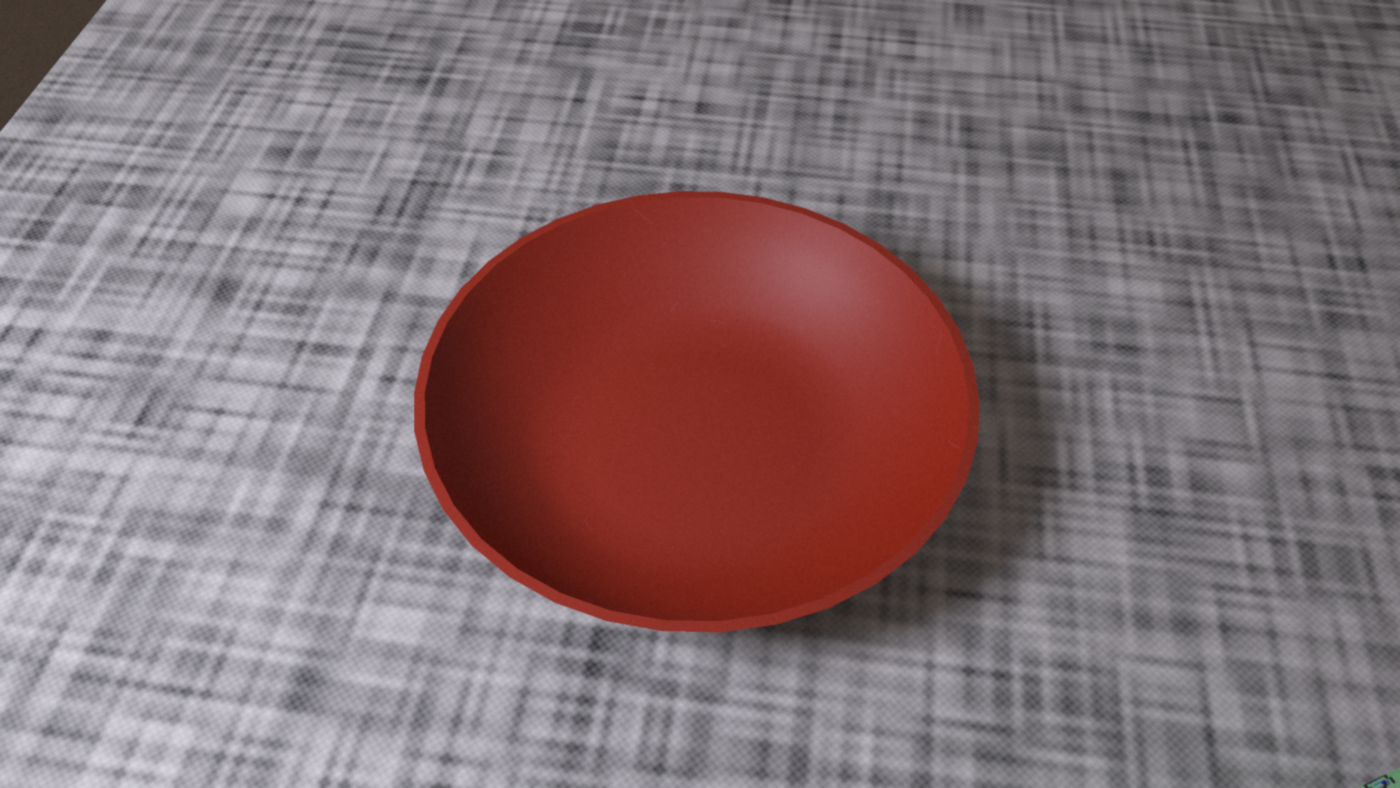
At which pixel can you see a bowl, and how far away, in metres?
(696, 411), 0.363 metres

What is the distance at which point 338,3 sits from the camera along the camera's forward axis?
1.657 ft

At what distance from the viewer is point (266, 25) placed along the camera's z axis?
19.48 inches

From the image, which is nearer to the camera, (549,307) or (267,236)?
(549,307)

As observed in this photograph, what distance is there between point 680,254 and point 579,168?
76 millimetres

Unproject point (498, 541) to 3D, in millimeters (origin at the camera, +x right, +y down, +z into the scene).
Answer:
(-53, 39, 309)

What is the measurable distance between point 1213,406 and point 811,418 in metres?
0.13

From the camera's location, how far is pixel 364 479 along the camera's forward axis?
35.1cm

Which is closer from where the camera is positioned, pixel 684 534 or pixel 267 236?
pixel 684 534

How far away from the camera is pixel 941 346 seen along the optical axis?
0.35 m

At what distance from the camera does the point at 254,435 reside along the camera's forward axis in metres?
0.36

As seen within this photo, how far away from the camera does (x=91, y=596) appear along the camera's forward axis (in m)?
0.33

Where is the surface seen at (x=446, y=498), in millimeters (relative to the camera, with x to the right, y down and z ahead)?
(-66, 27, 309)

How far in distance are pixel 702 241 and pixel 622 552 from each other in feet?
0.37

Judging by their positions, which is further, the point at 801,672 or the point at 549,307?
the point at 549,307

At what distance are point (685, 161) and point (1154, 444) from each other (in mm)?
195

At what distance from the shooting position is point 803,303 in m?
0.38

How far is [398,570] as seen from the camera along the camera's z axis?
0.33 metres
